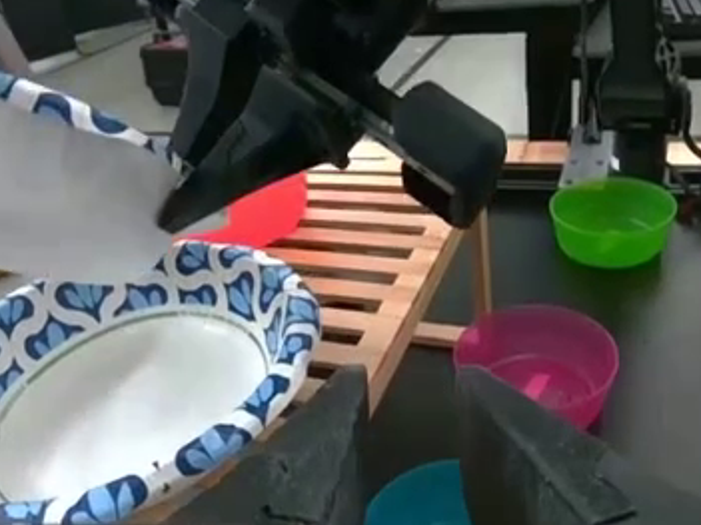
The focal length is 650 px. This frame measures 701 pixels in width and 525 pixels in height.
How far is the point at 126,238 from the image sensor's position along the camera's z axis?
259mm

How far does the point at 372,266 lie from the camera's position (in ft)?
1.261

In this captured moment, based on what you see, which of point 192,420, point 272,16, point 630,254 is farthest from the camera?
point 630,254

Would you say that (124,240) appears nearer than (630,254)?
Yes

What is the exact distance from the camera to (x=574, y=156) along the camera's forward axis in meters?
0.811

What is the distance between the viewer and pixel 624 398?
1.633 feet

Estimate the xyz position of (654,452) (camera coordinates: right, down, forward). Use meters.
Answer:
(0.217, 0.136, 0.456)

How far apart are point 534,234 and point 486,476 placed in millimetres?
658

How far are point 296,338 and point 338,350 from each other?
64 mm

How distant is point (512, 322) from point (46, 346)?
0.351 meters

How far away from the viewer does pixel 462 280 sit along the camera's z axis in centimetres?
65.8

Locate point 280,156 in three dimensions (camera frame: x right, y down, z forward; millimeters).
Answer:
(-28, -42, 259)

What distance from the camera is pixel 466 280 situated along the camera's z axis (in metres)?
0.656

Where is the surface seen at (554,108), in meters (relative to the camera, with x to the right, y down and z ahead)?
(0.371, -0.280, 1.183)

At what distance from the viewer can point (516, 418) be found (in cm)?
8.3

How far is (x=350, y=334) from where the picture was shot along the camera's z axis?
0.338 m

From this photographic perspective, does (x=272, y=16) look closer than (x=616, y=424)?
Yes

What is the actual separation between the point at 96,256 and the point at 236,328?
0.307ft

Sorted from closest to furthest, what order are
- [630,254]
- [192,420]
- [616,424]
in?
[192,420] < [616,424] < [630,254]

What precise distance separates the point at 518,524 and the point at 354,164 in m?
0.454

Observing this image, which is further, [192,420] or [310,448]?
[192,420]

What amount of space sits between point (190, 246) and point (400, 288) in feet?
0.382

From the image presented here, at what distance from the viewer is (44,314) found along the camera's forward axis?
1.104 feet
